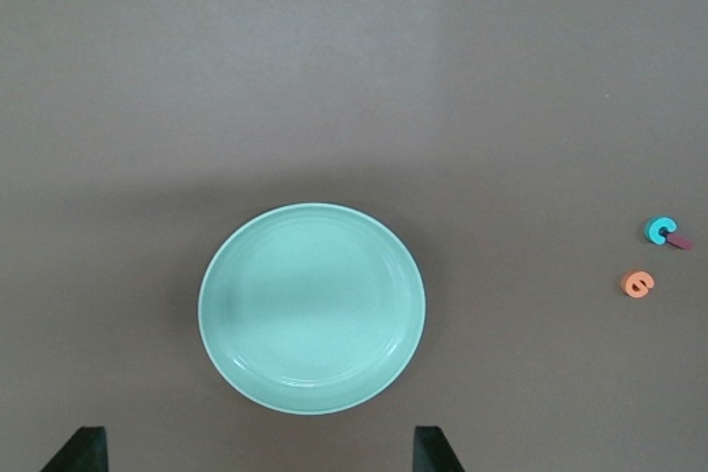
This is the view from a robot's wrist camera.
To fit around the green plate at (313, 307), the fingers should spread 7.7 inches.
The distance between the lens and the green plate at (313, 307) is 18.8 inches.
